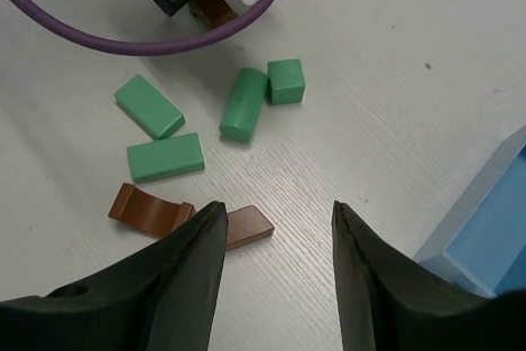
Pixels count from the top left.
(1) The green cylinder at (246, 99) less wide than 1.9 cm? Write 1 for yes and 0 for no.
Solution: 0
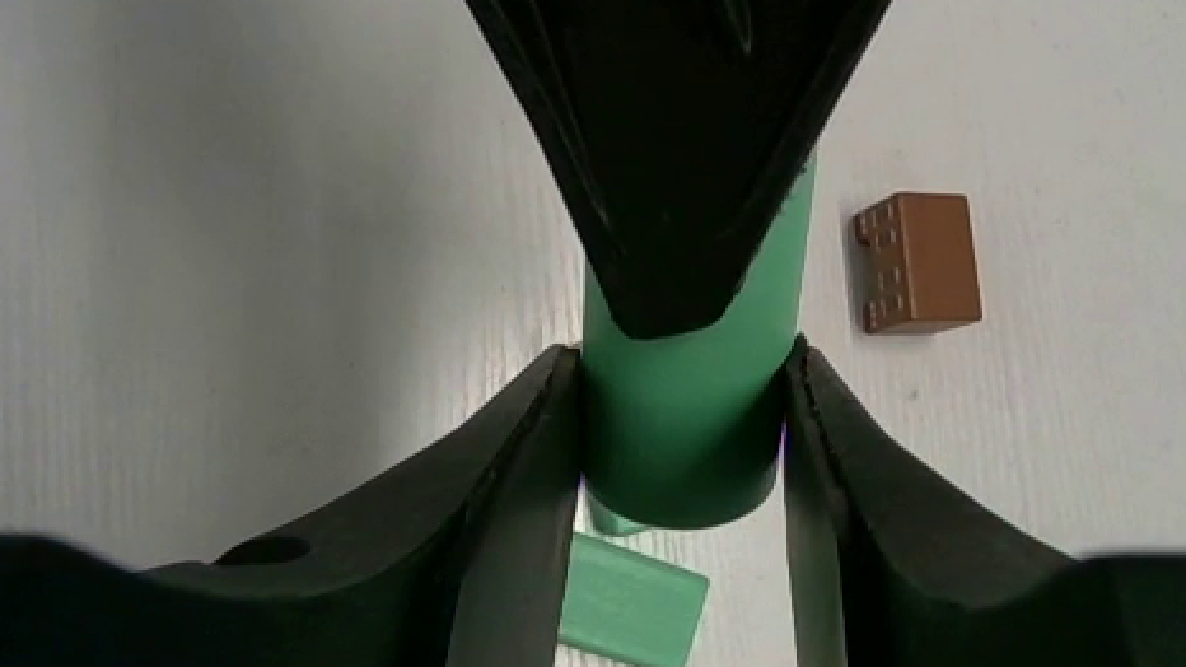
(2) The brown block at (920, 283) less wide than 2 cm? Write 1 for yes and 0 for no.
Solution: 0
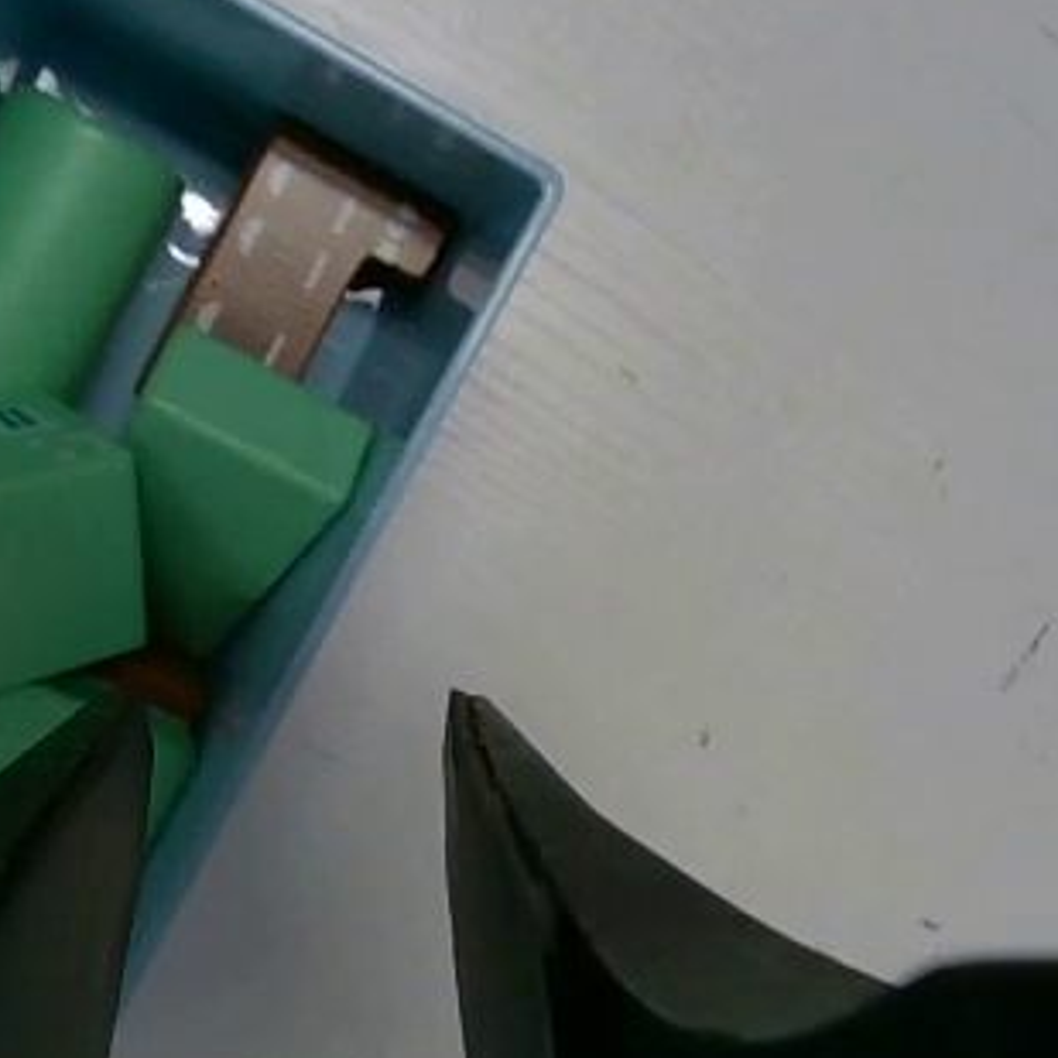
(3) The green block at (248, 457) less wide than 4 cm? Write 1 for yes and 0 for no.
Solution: 1
